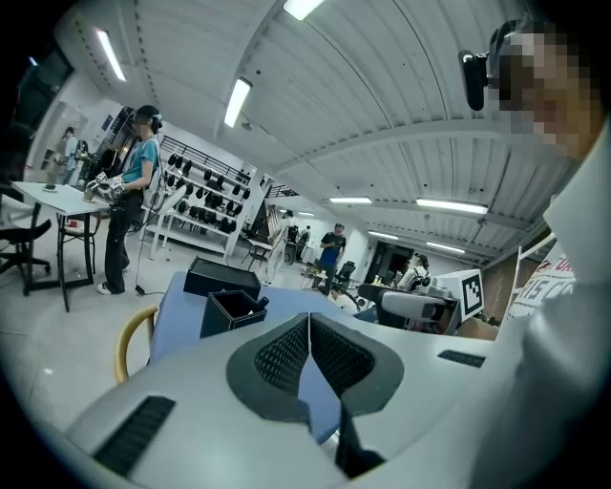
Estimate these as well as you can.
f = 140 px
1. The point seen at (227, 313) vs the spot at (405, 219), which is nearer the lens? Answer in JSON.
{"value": "point seen at (227, 313)"}
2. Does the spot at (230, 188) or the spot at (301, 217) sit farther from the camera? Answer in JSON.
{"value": "spot at (301, 217)"}
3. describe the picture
A fisheye view past dark textured gripper jaws shows two dark boxes on a blue surface, with several people working in a large bright room behind.
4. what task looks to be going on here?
people working with handheld or wearable gear at tables
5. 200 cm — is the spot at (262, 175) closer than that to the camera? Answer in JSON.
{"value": false}
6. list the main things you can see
gripper jaws, dark boxes, tables, people, shelves, ceiling lights
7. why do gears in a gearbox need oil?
Oil cuts friction and wear between the teeth and helps carry heat away.
